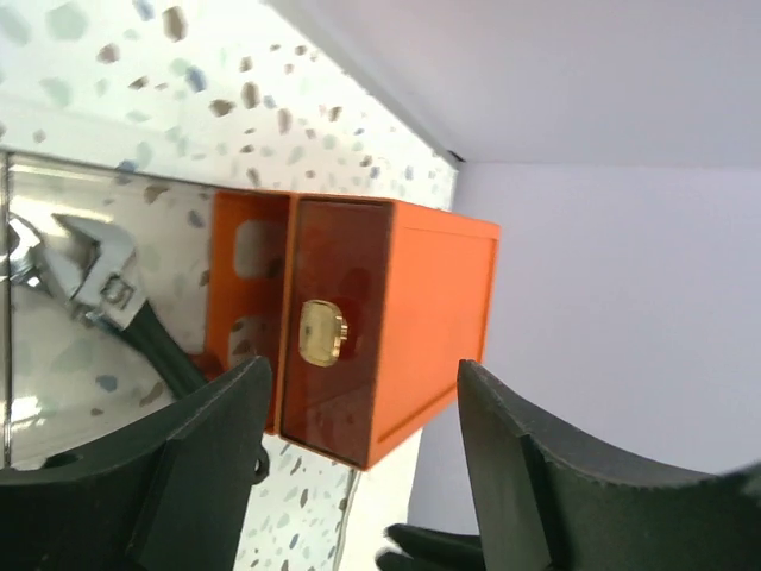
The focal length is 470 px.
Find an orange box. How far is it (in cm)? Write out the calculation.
Location: (365, 292)
Opposite edges: (340, 460), (358, 198)
Apparent size = sqrt((358 - 340)^2 + (460 - 198)^2) = 263 px
True size: about 16.1 cm
Distance from the camera = focal length * true size / apparent size = 470 * 16.1 / 263 = 28.8 cm
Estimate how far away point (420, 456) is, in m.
0.800
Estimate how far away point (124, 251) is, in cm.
26.4
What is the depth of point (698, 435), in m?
0.633
